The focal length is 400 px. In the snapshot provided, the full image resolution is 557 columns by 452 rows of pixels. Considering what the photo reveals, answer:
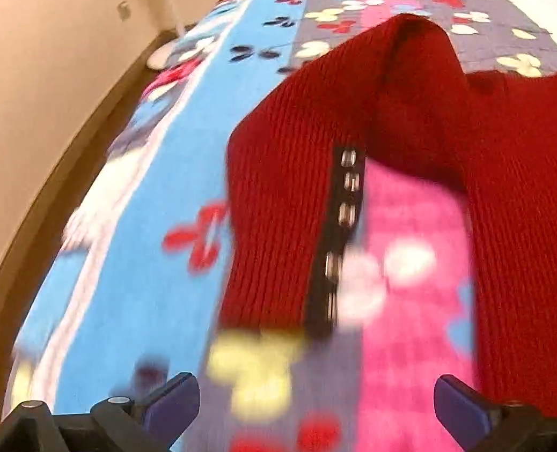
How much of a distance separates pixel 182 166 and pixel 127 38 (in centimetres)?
168.4

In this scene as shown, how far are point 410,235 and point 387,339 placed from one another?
0.277 ft

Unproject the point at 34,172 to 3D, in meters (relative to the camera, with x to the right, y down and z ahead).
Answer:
(-0.833, -0.208, 1.177)

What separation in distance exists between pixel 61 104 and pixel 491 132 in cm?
146.1

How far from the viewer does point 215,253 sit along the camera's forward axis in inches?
11.54

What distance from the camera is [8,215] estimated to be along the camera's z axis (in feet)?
3.474

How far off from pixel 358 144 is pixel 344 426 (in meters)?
0.220

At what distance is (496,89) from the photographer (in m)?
0.357

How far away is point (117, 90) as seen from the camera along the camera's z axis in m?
1.621

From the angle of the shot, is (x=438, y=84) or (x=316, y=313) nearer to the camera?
(x=316, y=313)

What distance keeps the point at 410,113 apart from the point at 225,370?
0.806 feet

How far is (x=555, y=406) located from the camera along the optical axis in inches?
6.56

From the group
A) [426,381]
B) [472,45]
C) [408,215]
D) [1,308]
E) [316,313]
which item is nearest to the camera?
[426,381]

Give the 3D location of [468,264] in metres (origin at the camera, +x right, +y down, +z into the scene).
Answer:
(0.128, 0.024, 0.249)

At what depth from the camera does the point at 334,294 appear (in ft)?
0.802

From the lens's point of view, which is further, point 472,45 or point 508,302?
point 472,45

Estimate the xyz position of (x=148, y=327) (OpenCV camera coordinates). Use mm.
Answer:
(-91, 67, 260)

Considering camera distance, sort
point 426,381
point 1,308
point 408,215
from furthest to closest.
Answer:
point 1,308
point 408,215
point 426,381

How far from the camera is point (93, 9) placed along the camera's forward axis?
1.397 m

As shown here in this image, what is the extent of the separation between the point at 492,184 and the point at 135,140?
1.201 ft

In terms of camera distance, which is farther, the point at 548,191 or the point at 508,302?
the point at 548,191

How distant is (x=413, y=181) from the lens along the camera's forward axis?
31.1 centimetres

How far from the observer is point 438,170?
298mm
